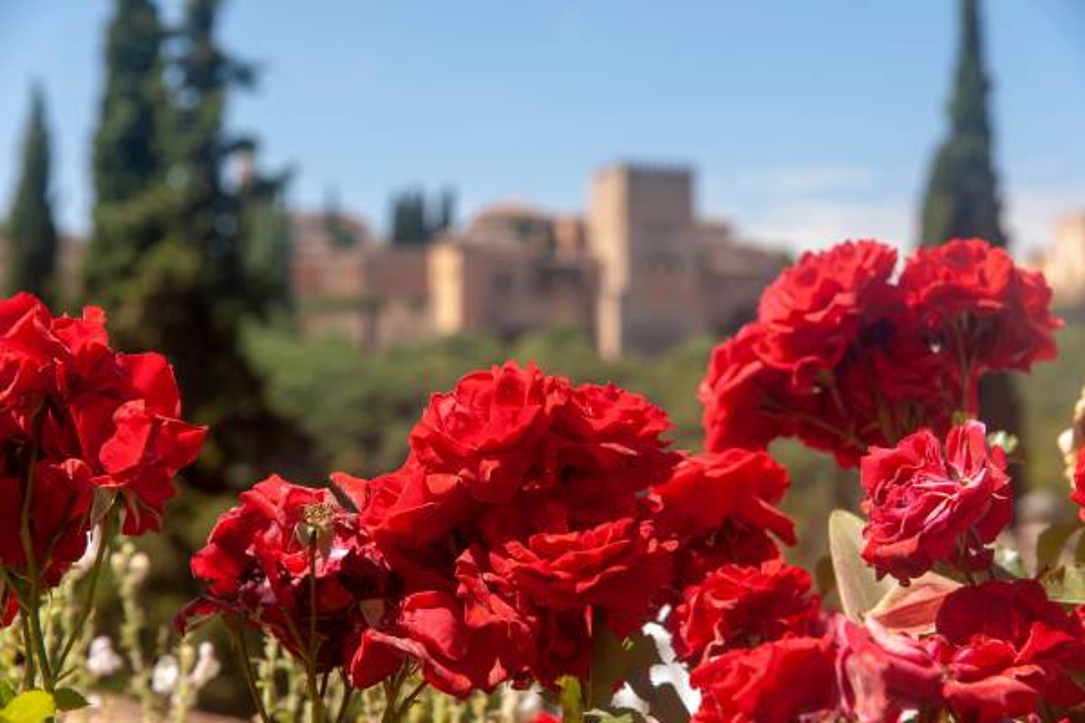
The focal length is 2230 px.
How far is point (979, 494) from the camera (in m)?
1.044
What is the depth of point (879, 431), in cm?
144.8
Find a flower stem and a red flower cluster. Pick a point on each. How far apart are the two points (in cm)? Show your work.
Flower stem: pixel (89, 590), depth ≈ 112.0 cm
Red flower cluster: pixel (469, 537), depth ≈ 109.7 cm
Gap in the image plane ≈ 19.4 cm
Depth gap = 112.0 − 109.7 = 2.3 cm
Straight-line distance = √(gap in the image plane² + depth gap²) = √(19.4² + 2.3²) = 19.5 cm
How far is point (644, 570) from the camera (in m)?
1.053
